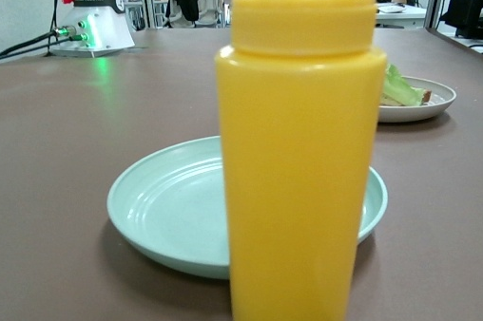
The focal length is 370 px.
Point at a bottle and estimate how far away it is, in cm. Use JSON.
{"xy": [298, 182], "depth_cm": 10.4}
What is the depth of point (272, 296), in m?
0.13
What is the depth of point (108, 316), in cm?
19.7
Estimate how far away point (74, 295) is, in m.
0.21
